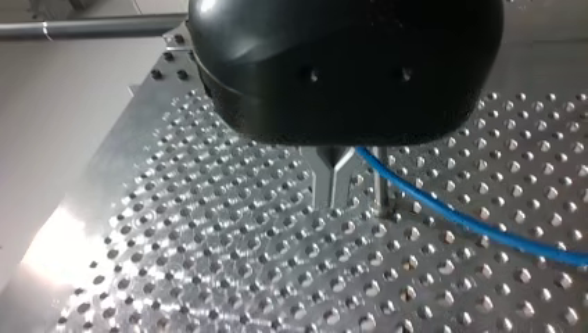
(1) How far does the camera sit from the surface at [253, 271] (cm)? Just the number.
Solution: 26.8
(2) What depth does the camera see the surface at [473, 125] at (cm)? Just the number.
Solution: 31.0
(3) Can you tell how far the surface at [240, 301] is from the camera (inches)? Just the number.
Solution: 10.2
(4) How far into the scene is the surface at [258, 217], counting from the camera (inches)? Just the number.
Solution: 11.6
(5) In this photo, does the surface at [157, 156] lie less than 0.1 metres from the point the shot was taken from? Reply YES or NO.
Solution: NO
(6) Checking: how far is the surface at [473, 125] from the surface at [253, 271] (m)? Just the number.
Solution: 0.190
